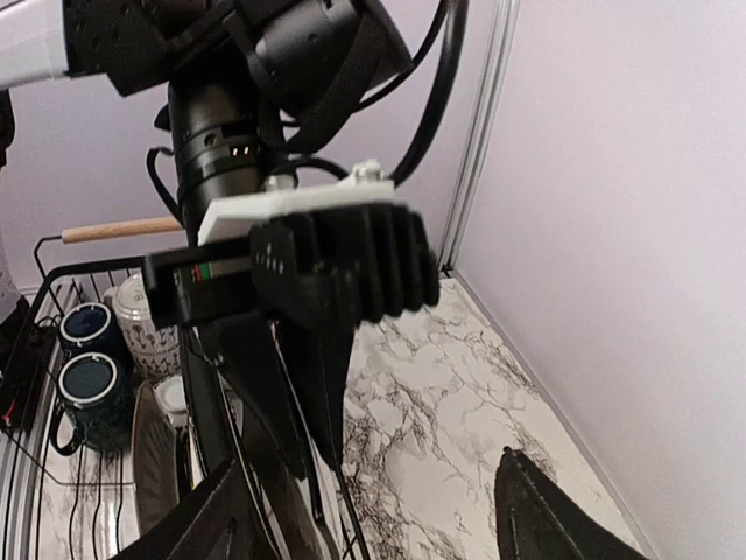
**Question:** To slip past the white floral mug seen at (154, 349) without contact, should the gripper travel along the left or right part of the frame?
(A) left (B) right
**Answer:** (B) right

**Question:** If the white floral mug seen at (154, 349) is the target, is a leftward correction in the camera view the wrong move?
(A) yes (B) no
**Answer:** (B) no

